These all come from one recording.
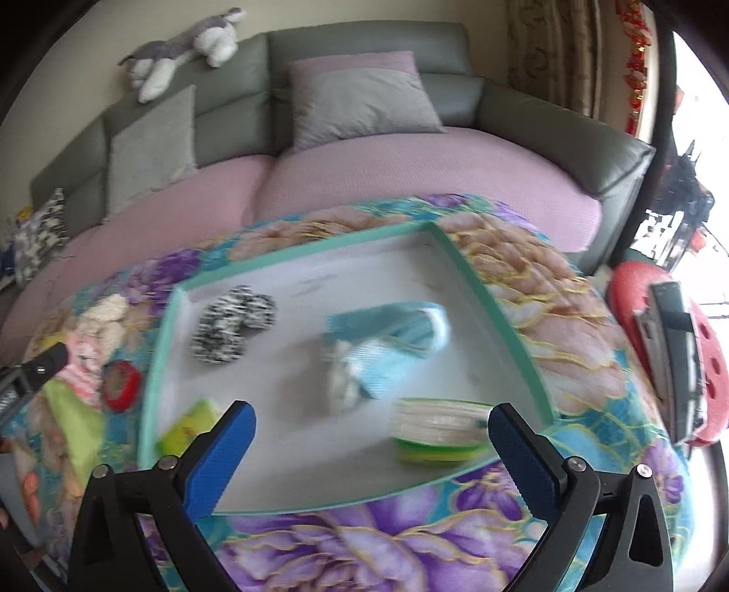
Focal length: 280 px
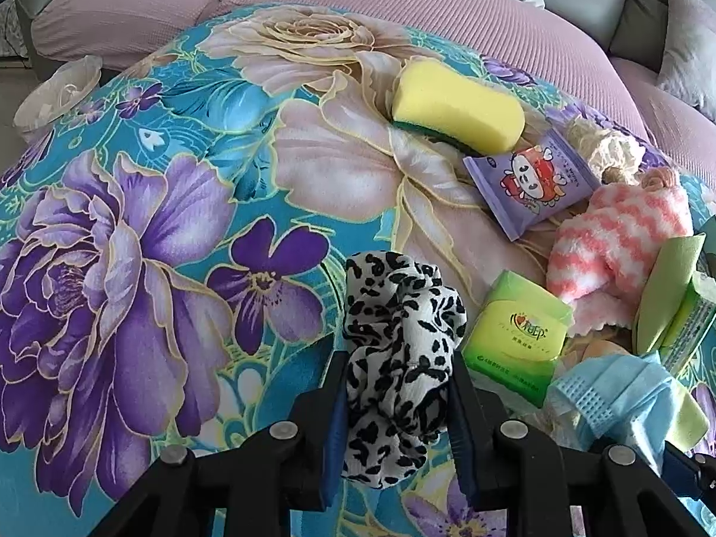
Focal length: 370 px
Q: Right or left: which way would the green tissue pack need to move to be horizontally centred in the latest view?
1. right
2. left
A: 2
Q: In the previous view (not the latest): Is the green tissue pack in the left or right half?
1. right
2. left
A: 2
